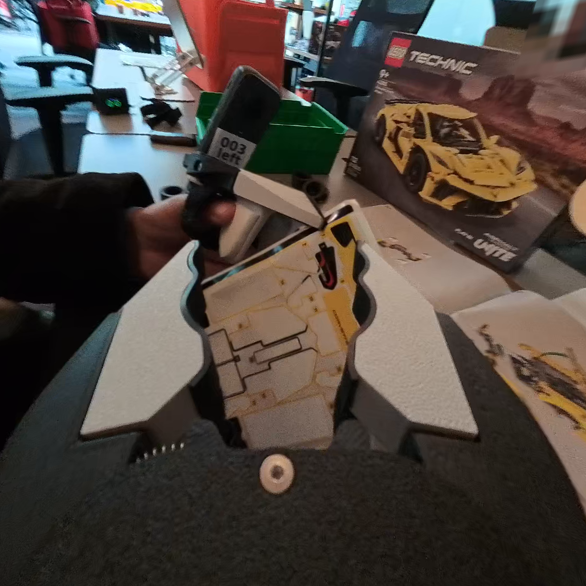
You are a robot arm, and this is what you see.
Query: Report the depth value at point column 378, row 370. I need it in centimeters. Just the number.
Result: 7.4
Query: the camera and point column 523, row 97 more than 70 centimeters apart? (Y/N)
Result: N
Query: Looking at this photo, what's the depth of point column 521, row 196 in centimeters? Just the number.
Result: 42.5
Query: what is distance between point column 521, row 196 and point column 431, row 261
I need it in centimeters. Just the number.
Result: 15.1
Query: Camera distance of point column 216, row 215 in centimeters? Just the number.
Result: 19.5
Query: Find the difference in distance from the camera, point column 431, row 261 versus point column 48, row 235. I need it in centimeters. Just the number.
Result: 22.2
